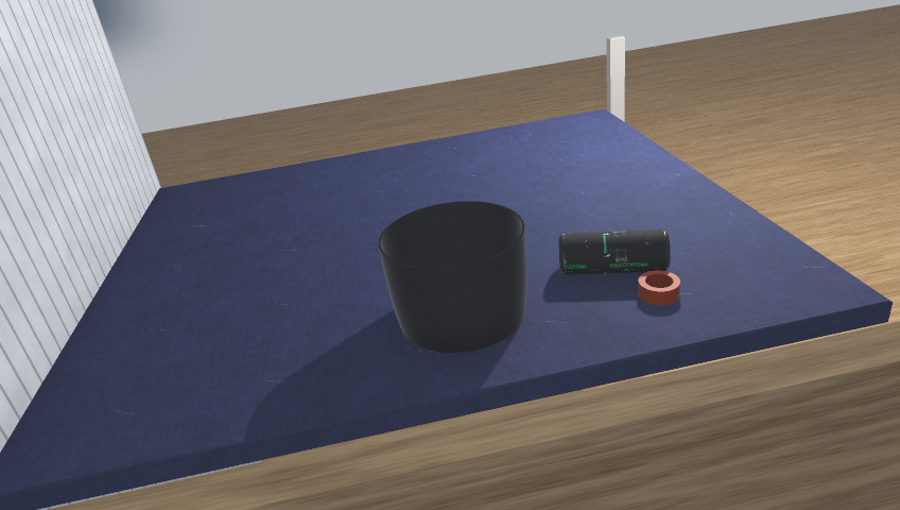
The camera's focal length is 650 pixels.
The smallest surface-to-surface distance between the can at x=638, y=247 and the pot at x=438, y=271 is 6 centimeters.
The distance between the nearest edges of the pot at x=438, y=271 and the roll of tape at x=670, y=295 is 13 centimeters.
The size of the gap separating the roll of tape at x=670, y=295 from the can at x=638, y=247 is 1 centimeter.
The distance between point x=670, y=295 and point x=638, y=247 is 8 centimeters.
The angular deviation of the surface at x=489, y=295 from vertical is 2 deg.
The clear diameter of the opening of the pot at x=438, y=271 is 16 centimeters.
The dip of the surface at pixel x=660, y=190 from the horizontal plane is 0 deg.
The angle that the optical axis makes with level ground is 28 deg.
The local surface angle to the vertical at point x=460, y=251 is 4 deg.
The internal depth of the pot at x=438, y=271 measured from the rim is 11 centimeters.
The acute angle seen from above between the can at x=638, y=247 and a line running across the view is 8 deg.
